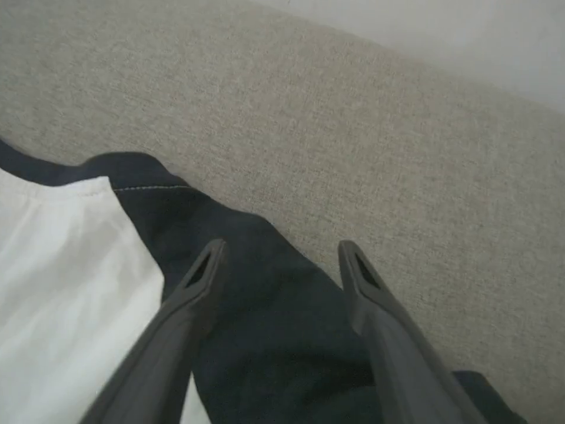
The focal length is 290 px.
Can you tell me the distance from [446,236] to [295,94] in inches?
5.70

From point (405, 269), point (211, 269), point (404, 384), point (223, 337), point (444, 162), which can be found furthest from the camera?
point (444, 162)

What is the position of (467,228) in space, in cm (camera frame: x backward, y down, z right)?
(-19.4, 1.1, 12.3)

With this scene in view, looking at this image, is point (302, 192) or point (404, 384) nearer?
point (404, 384)

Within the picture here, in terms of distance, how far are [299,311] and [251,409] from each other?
0.049m

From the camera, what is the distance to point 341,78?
0.231 m

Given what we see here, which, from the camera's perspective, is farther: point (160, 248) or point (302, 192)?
point (302, 192)

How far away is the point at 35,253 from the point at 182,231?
8.0 centimetres

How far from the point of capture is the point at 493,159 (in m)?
0.219

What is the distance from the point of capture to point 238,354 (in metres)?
0.138

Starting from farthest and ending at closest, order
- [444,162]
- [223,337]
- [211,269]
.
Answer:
1. [444,162]
2. [223,337]
3. [211,269]

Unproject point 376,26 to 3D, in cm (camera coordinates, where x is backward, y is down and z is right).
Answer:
(-33.0, -21.3, 10.7)

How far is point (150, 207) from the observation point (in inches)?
6.38

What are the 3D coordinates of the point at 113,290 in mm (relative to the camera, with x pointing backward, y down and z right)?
(-153, 42, -90)

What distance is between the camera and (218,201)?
0.178 meters

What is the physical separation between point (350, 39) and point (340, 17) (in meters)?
0.115

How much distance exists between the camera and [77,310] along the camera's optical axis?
0.487 ft

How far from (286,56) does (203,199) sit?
14.3 centimetres

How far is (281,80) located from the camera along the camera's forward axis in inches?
8.71

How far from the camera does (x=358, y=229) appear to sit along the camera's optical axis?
0.182m

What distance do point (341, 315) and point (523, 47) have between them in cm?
34.3

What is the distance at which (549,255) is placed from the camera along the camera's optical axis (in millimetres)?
196

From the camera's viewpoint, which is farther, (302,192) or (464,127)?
(464,127)
